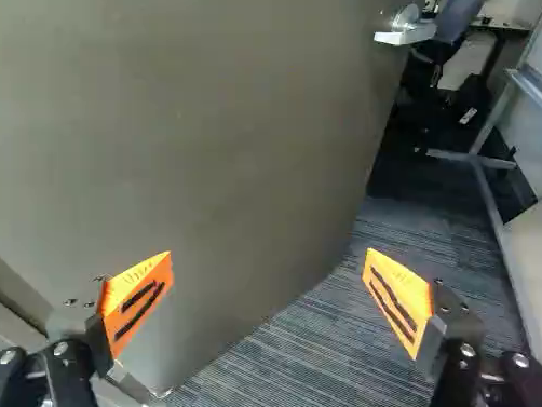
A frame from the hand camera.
Query: How far into the scene is the handle at (405, 35), counting from the camera in cm? A rough figure will do. Number only.
Result: 52
Query: Depth estimate for the whiteboard stand at (502, 230), please. Answer in cm. A rough figure will do. Number only.
Result: 133
Query: quick q: the point at (81, 258) farther from cam than the office chair at (463, 9)? True or false?
Result: False.
Query: what is distance of the point at (293, 231) to the camera
Answer in cm. A rough figure will do. Number only.
Result: 80
Query: Need depth of the point at (99, 82) from the camera. Answer in cm. A rough figure will do. Number only.
Result: 30
Query: distance from camera to the point at (500, 360) in cm? A rough figure will do. Number only.
Result: 11
Query: What's the z-distance of the point at (56, 249) from the camera in cm? A rough figure will do. Number only.
Result: 38
Query: Tell me which of the point at (378, 398) and the point at (458, 75) is more distant from the lens.
Result: point at (458, 75)
